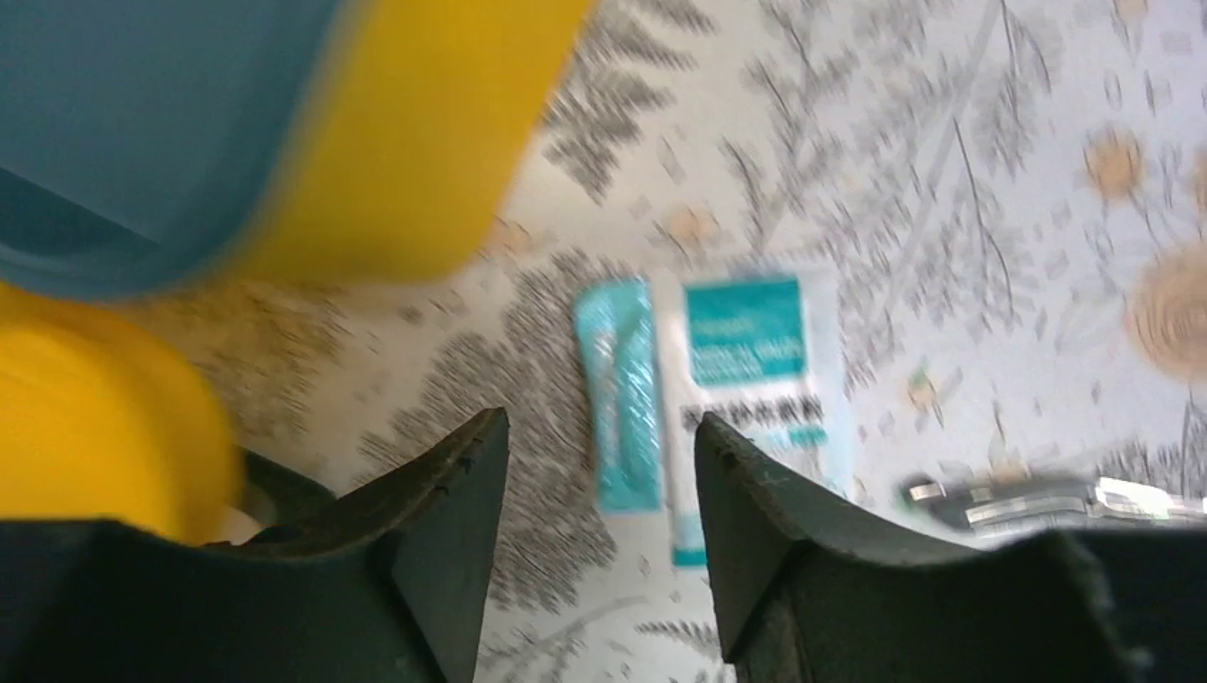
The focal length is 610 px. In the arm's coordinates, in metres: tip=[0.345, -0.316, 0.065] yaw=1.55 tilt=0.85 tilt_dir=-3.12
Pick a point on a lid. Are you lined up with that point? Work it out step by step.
Lid: at (153, 88)
Going straight down, the gripper lands at: (605, 403)
Error right in the picture ~ -0.064 m
Error up in the picture ~ 0.059 m
Picture right, in the arm's axes = (cos(yaw), sin(yaw)) = (cos(1.55), sin(1.55)) = (0.021, 1.000)
Picture up, in the arm's axes = (-sin(yaw), cos(yaw)) = (-1.000, 0.021)
Move = error right * picture right + error up * picture up = -0.064 * (0.021, 1.000) + 0.059 * (-1.000, 0.021) = (-0.060, -0.063) m
Goal = tip + move = (0.345, -0.316) + (-0.060, -0.063) = (0.285, -0.379) m
Length of the move = sqrt((-0.060)**2 + (-0.063)**2) = 0.087 m
Lined up (within 0.02 m)? 0.087 >= 0.02, so no
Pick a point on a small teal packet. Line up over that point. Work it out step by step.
Small teal packet: at (614, 313)
Going straight down, the gripper lands at: (605, 403)
Error right in the picture ~ 0.002 m
Error up in the picture ~ 0.028 m
Picture right, in the arm's axes = (cos(yaw), sin(yaw)) = (cos(1.55), sin(1.55)) = (0.021, 1.000)
Picture up, in the arm's axes = (-sin(yaw), cos(yaw)) = (-1.000, 0.021)
Move = error right * picture right + error up * picture up = 0.002 * (0.021, 1.000) + 0.028 * (-1.000, 0.021) = (-0.028, 0.003) m
Goal = tip + move = (0.345, -0.316) + (-0.028, 0.003) = (0.317, -0.313) m
Length of the move = sqrt((-0.028)**2 + 0.003**2) = 0.028 m
Lined up before moving (within 0.02 m)? 0.028 >= 0.02, so no
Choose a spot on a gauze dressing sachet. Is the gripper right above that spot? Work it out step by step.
Gauze dressing sachet: at (747, 333)
Going straight down, the gripper lands at: (605, 403)
Error right in the picture ~ 0.045 m
Error up in the picture ~ 0.022 m
Picture right, in the arm's axes = (cos(yaw), sin(yaw)) = (cos(1.55), sin(1.55)) = (0.021, 1.000)
Picture up, in the arm's axes = (-sin(yaw), cos(yaw)) = (-1.000, 0.021)
Move = error right * picture right + error up * picture up = 0.045 * (0.021, 1.000) + 0.022 * (-1.000, 0.021) = (-0.021, 0.045) m
Goal = tip + move = (0.345, -0.316) + (-0.021, 0.045) = (0.324, -0.271) m
Length of the move = sqrt((-0.021)**2 + 0.045**2) = 0.050 m
Lined up (within 0.02 m)? 0.050 >= 0.02, so no
